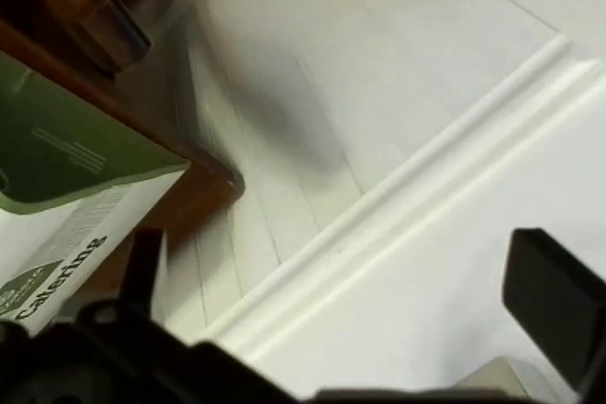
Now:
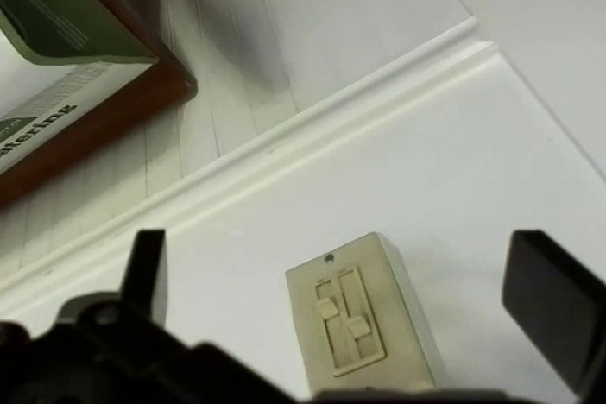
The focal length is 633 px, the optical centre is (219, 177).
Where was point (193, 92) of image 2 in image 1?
[240, 190]
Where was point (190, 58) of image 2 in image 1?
[231, 150]
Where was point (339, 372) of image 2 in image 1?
out of view
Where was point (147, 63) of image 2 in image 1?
[176, 171]
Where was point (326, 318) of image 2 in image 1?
out of view
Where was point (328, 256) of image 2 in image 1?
hidden
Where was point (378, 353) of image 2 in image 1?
out of view
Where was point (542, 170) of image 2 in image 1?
out of view
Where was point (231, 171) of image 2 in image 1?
[298, 283]
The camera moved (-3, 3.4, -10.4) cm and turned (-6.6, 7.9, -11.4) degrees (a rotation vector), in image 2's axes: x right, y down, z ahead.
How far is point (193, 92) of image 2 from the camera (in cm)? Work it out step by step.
Same point in image 1: (240, 190)
Lens distortion: small
Without the rotation = (240, 190) rotated by (6.6, -7.9, 11.4) degrees = (157, 112)
Shift in x = 157 − 193 = -36 px
Pixels from centre = 157 − 219 = -62 px
Depth = (focal length × move right − pixels from centre × move ahead) / shift = (633 × (-3) − (-62) × (-10.4)) / (-36) = (-1899 − 644.8) / (-36) = -2543.8 / (-36) = 70.7 cm
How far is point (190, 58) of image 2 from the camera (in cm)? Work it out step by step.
Same point in image 1: (231, 150)
Lens distortion: small
Without the rotation = (231, 150) rotated by (6.6, -7.9, 11.4) degrees = (156, 70)
Shift in x = 156 − 190 = -34 px
Pixels from centre = 156 − 219 = -63 px
Depth = (focal length × move right − pixels from centre × move ahead) / shift = (633 × (-3) − (-63) × (-10.4)) / (-34) = (-1899 − 655.2) / (-34) = -2554.2 / (-34) = 75.1 cm
